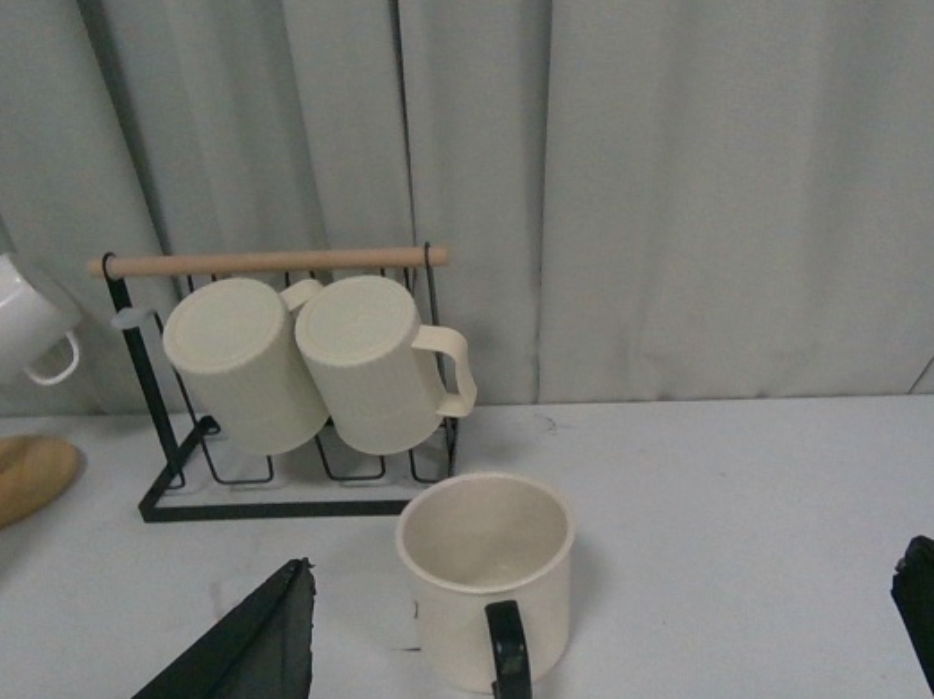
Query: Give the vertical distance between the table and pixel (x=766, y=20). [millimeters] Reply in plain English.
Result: It's 313 mm up.
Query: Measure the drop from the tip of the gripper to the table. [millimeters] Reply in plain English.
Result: I'd estimate 268 mm.
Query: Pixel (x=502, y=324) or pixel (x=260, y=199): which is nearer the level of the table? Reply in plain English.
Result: It's pixel (x=502, y=324).
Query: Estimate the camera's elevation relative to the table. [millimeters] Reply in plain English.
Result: The camera is at 339 mm.
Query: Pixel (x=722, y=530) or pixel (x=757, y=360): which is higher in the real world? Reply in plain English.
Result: It's pixel (x=757, y=360).
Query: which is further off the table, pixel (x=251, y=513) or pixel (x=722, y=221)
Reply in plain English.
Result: It's pixel (x=722, y=221).
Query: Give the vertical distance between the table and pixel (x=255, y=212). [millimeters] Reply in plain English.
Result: Its height is 194 mm.
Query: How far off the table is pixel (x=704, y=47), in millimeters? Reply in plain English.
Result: Its height is 298 mm.
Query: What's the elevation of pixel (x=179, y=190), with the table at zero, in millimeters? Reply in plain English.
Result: It's 209 mm up.
